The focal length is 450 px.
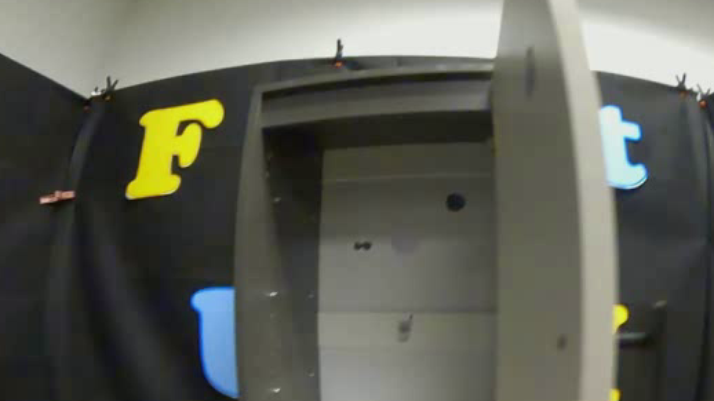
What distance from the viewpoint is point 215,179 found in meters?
1.06

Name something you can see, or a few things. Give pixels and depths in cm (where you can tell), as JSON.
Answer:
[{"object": "door", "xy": [554, 244]}, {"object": "shoe cabinet", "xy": [371, 314], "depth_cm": 82.3}]

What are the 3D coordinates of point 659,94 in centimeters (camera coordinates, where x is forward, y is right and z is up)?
(101.5, 78.0, 39.6)

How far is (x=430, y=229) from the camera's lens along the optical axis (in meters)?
0.85

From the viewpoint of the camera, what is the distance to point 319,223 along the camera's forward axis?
87.5cm

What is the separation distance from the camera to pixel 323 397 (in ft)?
2.62

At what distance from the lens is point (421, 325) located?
2.610 ft

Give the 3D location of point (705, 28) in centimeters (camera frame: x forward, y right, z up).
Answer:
(107.1, 105.0, 77.3)

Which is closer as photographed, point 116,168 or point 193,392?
point 193,392

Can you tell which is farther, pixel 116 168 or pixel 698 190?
pixel 116 168

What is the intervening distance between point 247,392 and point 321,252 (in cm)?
39.2

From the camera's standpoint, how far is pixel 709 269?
85.7 centimetres

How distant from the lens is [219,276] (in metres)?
0.99

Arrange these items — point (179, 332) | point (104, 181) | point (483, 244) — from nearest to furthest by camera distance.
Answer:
point (483, 244), point (179, 332), point (104, 181)

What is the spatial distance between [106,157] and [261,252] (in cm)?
81.1

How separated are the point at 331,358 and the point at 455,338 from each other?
24.5cm

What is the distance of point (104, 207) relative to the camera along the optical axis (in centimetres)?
108.9

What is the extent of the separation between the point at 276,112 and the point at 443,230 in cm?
40.7
